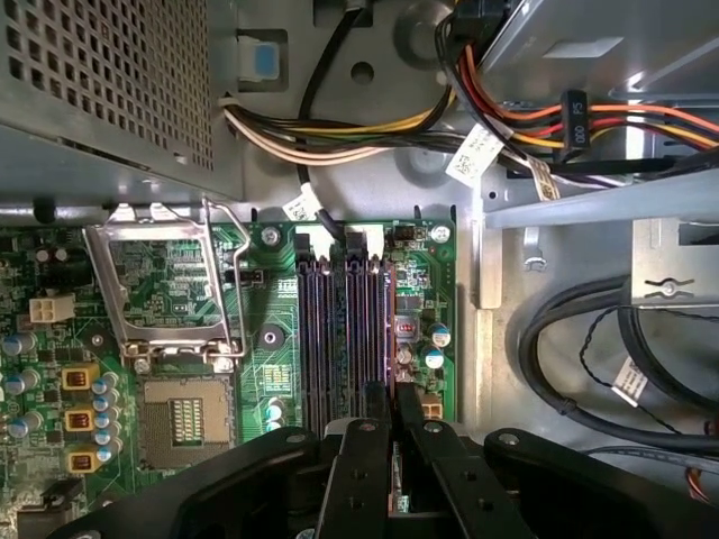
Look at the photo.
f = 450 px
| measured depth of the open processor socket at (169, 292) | 188 millimetres |
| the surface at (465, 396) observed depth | 205 millimetres |
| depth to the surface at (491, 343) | 207 millimetres |
